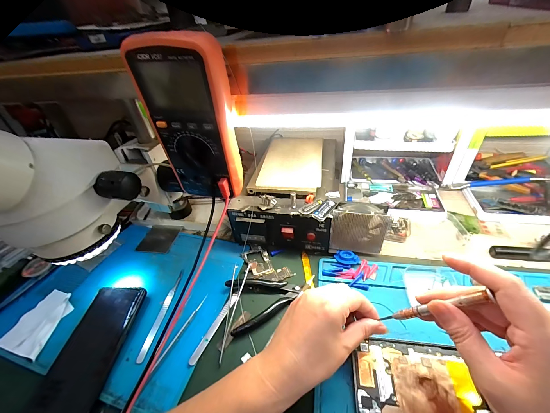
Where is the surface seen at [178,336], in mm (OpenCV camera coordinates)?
(-126, 169, 313)

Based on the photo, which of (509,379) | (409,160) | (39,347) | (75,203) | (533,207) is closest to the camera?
(509,379)

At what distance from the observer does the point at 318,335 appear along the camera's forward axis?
22.1 cm

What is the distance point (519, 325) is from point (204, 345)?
1.007 feet

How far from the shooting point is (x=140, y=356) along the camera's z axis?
0.298 m

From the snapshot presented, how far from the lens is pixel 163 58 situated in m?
0.210

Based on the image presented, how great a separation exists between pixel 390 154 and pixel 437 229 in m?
0.248

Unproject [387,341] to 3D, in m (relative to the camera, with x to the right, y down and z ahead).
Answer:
(0.133, 0.160, 0.285)

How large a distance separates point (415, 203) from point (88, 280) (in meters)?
0.599

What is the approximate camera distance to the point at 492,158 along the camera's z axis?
0.506 metres

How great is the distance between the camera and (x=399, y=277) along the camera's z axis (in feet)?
1.150

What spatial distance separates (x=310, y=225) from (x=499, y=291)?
0.218m

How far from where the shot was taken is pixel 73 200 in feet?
0.789

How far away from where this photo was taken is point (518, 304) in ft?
0.538

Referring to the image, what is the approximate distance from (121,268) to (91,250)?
0.161m

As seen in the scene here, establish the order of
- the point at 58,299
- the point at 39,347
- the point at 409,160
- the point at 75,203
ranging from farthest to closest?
the point at 409,160 > the point at 58,299 > the point at 39,347 > the point at 75,203

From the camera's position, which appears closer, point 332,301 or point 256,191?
point 332,301

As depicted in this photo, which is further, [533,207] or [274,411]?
[533,207]

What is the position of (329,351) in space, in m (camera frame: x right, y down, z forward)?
(0.051, 0.136, 0.225)

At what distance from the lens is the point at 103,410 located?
0.266 metres

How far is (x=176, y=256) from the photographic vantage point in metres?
0.424

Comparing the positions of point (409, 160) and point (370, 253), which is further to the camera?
point (409, 160)

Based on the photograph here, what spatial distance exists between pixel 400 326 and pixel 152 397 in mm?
303
